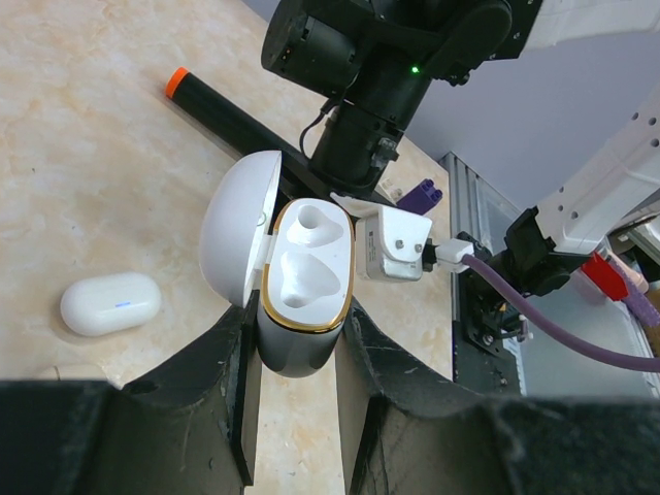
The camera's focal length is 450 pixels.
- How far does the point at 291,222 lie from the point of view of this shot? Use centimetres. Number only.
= 12.0
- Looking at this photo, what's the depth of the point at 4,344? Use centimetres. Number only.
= 25.5
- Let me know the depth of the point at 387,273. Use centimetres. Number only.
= 28.5
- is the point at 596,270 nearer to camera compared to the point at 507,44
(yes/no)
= no
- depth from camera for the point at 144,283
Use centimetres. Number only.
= 31.1
